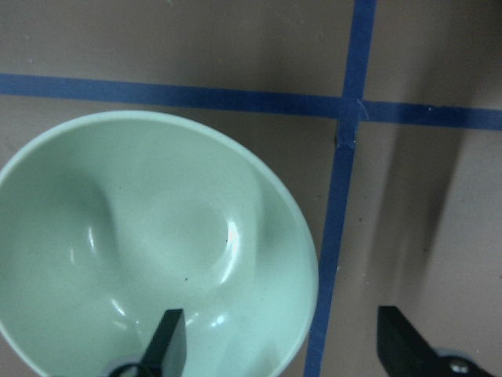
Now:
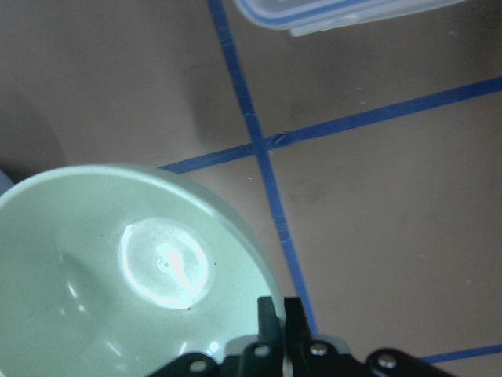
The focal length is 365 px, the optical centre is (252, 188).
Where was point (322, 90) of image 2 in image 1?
out of view
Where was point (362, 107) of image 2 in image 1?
[29, 67]
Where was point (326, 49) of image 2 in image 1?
out of view
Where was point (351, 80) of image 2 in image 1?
[15, 19]
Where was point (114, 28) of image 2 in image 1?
out of view
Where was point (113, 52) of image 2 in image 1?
out of view
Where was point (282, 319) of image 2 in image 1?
on the gripper
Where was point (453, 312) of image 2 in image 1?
out of view
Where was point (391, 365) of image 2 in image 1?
on the gripper
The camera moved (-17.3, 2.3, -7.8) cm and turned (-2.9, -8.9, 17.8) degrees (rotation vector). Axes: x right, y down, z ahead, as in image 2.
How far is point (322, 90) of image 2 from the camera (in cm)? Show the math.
In image 1: out of view, so can't triangulate
Estimated depth ≈ 26.3 cm
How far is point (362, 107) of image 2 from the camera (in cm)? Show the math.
In image 1: (29, 67)
Lens distortion: small
Corrected for the turn = (29, 67) rotated by (2.9, 8.9, -17.8) degrees = (71, 118)
Disparity in x = 71 - 362 = -291 px
Pixels from centre = 71 - 252 = -181 px
Depth = (focal length × move right - pixels from centre × move ahead) / disparity = (365 × (-17.3) - (-181) × (-7.8)) / (-291) = (-6314.5 - 1411.8) / (-291) = -7726.3 / (-291) = 26.6 cm
